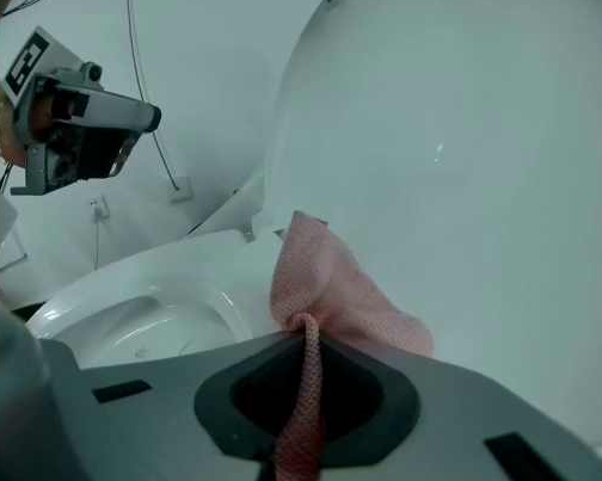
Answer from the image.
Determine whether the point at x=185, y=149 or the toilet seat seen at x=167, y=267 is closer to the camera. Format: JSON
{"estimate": "toilet seat seen at x=167, y=267"}
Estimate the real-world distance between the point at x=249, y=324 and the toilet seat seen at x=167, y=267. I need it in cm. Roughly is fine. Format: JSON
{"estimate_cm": 14}
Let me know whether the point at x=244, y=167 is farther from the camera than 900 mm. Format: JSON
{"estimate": false}
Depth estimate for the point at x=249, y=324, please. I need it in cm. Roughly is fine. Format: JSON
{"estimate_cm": 13}
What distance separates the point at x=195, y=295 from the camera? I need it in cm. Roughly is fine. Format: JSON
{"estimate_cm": 17}
